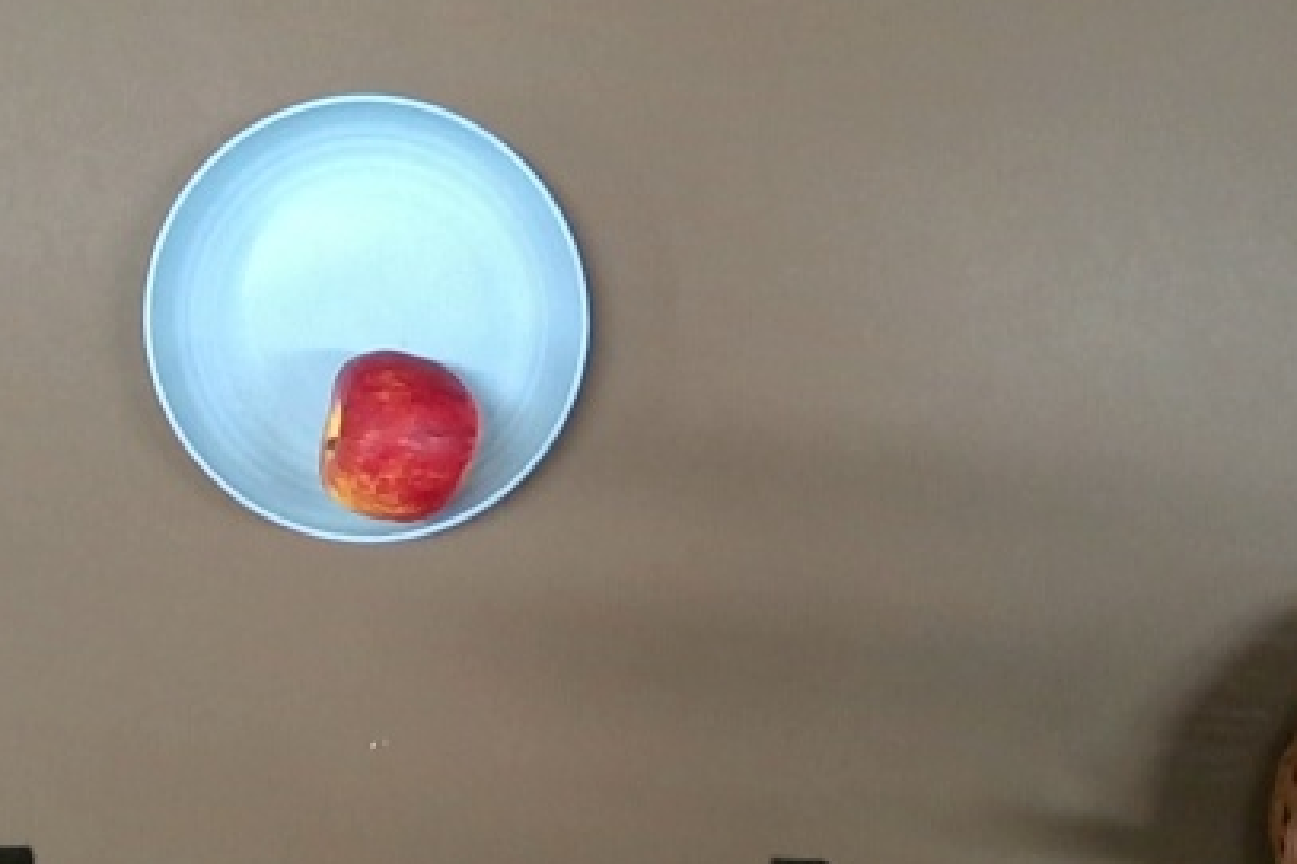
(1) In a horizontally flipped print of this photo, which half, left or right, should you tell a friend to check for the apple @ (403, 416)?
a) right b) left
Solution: a
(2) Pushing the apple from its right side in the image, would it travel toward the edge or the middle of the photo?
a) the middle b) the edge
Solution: b
